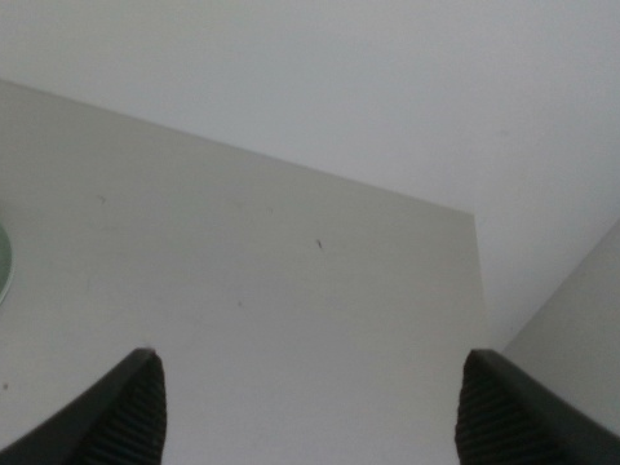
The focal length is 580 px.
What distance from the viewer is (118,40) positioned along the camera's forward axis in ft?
1.912

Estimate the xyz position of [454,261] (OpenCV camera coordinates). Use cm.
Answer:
(14.8, 3.0, 61.3)

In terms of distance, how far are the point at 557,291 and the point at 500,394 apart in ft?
2.347

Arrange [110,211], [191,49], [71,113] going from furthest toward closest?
[71,113] → [191,49] → [110,211]

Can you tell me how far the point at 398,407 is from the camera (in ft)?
1.541

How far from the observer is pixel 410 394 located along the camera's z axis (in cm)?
48.2

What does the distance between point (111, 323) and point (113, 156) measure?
20.9cm

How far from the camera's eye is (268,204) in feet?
1.970

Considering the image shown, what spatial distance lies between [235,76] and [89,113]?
0.567 ft

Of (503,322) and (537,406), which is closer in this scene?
(537,406)

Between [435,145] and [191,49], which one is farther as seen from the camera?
[435,145]

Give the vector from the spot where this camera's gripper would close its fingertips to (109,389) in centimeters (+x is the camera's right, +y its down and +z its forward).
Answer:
(-3.3, -0.7, -2.6)

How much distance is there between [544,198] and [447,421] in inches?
11.88

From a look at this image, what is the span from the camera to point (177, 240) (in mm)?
532

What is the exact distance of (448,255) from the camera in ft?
2.027

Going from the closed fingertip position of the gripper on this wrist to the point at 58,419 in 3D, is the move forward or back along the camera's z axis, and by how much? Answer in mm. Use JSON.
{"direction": "back", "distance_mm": 35}

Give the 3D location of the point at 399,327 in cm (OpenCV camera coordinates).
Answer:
(8.0, 8.5, 52.9)

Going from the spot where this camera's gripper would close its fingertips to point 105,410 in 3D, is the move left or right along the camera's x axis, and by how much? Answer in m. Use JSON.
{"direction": "left", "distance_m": 0.031}

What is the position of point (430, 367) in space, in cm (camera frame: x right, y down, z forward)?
(10.3, 11.6, 50.7)

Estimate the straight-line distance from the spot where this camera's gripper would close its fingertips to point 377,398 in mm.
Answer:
370

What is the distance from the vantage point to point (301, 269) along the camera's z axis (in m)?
0.548

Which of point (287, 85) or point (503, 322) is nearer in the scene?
point (287, 85)

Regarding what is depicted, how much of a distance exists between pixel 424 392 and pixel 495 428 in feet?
1.315

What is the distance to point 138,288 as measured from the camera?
0.483 m

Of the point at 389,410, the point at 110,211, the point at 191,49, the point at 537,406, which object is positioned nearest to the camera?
the point at 537,406

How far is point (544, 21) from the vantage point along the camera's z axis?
0.525 metres

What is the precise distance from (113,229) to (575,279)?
546 millimetres
